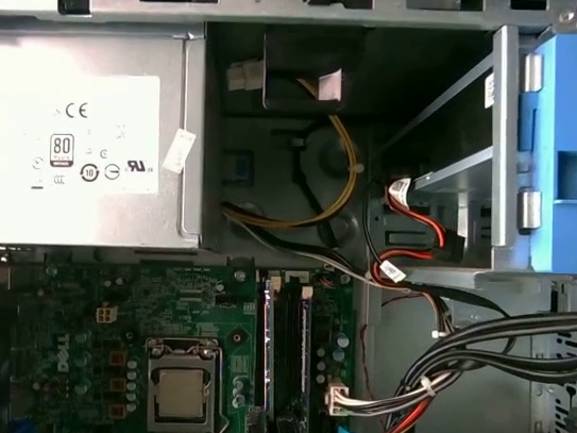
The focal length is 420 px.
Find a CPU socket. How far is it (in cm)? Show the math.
Location: (184, 388)
Endpoints: (148, 387), (219, 387)
Size in pixels = 219 − 148 = 71 px
True size ≈ 4.9 cm
Depth = focal length × true size / size in pixels = 420 × 4.9 / 71 = 29.0 cm
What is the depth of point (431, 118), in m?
0.215
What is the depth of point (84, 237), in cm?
15.2
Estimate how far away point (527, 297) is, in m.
0.250
